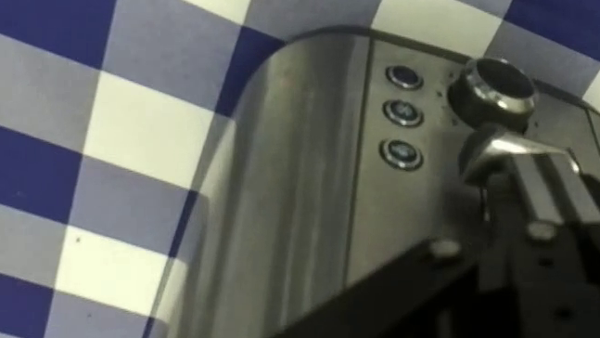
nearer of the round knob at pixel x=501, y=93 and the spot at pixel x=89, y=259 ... The round knob at pixel x=501, y=93
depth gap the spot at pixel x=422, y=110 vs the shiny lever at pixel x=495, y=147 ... 3.1 centimetres
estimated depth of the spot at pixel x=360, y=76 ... 20.9 centimetres
